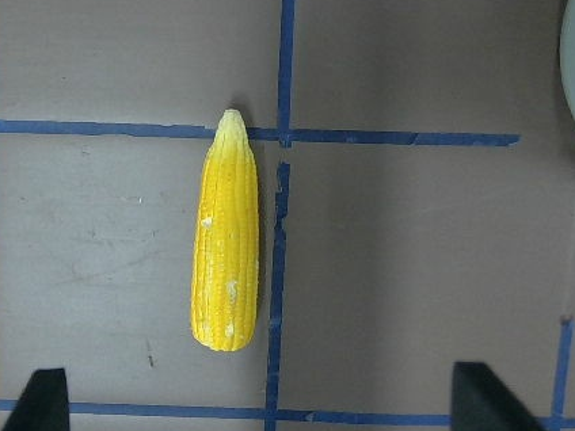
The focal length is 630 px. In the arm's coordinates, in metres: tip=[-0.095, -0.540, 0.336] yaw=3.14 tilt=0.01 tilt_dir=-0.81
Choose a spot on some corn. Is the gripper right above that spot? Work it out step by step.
Corn: pixel (227, 233)
Going straight down, the gripper lands at: (229, 191)
Gap right in the image ≈ -0.002 m
Gap up in the image ≈ -0.030 m
Image right, in the arm's axes = (cos(yaw), sin(yaw)) = (cos(3.14), sin(3.14)) = (-1.000, 0.002)
Image up, in the arm's axes = (-sin(yaw), cos(yaw)) = (-0.002, -1.000)
Move = gap right × image right + gap up × image up = -0.002 × (-1.000, 0.002) + (-0.030) × (-0.002, -1.000) = (0.002, 0.030) m
Target = tip + move = (-0.095, -0.540) + (0.002, 0.030) = (-0.093, -0.510) m
Distance to move = √(0.002² + 0.030²) = 0.030 m
Lined up (within 0.02 m)? 0.030 ≥ 0.02, so no
